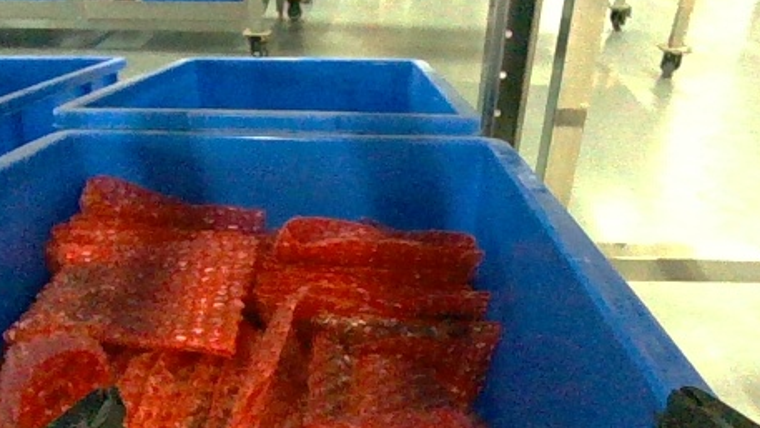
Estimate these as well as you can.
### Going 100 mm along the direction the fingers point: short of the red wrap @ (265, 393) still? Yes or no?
Yes

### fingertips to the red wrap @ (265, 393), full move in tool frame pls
4.0 cm left, 14.9 cm down, 16.9 cm forward

